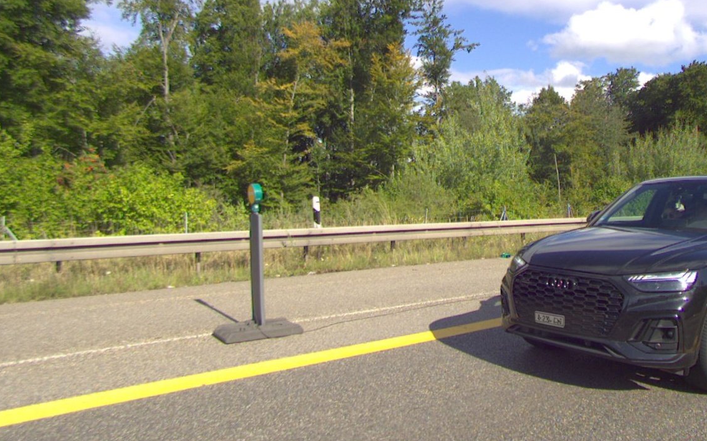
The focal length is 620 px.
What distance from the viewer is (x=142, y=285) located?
378 inches

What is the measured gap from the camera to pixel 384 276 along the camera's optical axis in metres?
10.3

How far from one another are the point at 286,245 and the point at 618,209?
6378 millimetres

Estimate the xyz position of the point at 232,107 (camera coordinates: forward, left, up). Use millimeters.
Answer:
(57995, 10895, 10021)

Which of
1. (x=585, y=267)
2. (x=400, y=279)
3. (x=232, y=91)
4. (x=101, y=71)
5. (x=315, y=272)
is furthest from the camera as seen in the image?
(x=232, y=91)

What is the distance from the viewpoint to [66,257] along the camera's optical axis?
9.29 m

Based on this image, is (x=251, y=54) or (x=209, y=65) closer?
(x=251, y=54)

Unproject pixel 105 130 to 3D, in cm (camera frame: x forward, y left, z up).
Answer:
(3535, 1333, 474)

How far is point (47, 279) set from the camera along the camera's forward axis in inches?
357

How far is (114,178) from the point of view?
20914 millimetres

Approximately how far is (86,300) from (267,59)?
69.8 meters

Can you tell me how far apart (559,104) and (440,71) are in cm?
1440

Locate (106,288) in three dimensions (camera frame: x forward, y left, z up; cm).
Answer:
(940, 349, -92)

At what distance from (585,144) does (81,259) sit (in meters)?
71.5

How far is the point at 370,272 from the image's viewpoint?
10.8 m

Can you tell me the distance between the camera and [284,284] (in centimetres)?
945

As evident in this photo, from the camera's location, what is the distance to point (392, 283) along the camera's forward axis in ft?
31.1

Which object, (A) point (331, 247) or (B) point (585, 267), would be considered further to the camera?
(A) point (331, 247)

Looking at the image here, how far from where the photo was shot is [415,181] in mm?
31636

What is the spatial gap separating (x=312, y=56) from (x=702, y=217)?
135 ft

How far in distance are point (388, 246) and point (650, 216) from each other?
6.82 metres

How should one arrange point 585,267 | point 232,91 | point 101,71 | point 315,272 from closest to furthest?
point 585,267
point 315,272
point 101,71
point 232,91

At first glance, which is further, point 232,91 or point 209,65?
point 209,65
